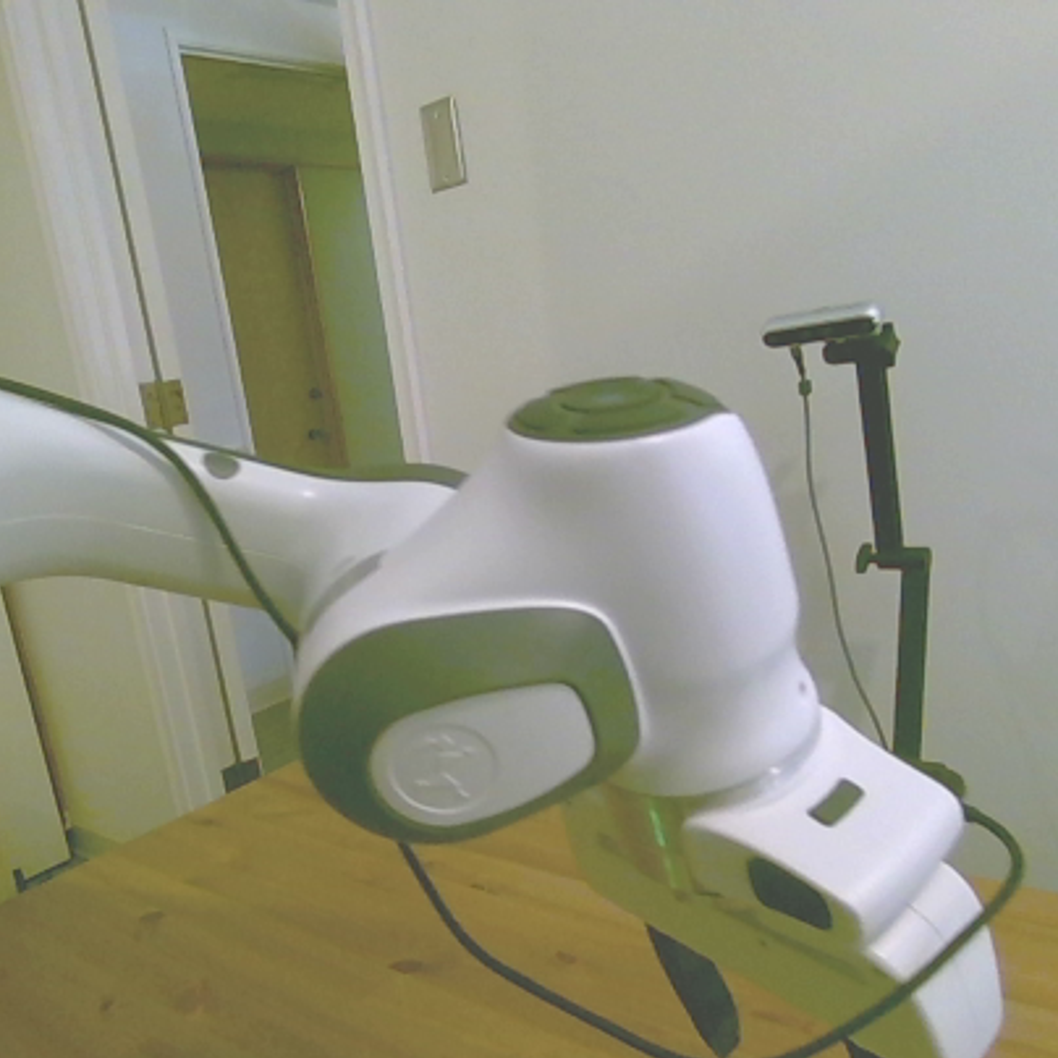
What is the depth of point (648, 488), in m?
0.300
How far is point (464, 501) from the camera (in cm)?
32.1
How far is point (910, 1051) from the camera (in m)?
0.360
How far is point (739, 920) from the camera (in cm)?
40.4
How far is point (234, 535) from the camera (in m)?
0.406
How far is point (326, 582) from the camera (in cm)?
35.7
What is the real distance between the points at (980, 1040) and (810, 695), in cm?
12.9
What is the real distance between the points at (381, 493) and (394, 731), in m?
0.128
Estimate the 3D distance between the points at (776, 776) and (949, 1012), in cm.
9.3
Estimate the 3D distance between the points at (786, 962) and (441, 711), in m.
0.185
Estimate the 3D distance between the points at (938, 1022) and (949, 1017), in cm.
0.4
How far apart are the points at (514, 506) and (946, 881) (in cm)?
19.3
